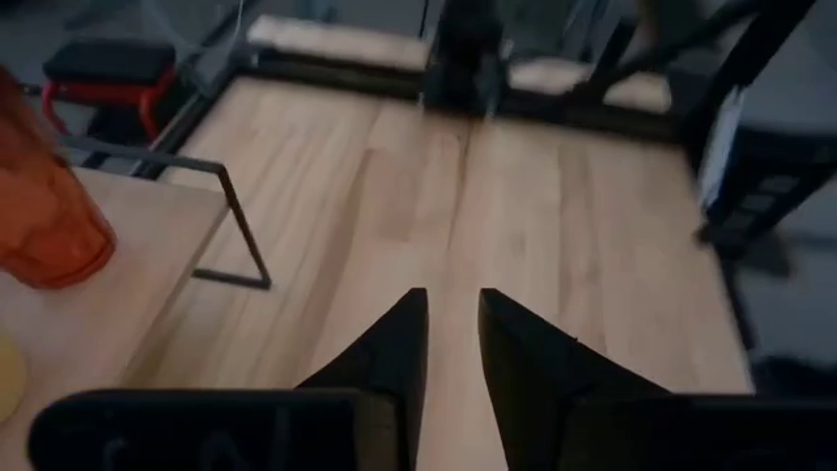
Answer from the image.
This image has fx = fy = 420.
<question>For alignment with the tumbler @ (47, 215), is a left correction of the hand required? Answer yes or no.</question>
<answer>yes</answer>
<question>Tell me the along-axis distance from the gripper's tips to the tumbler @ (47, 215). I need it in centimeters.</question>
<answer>15.5cm</answer>
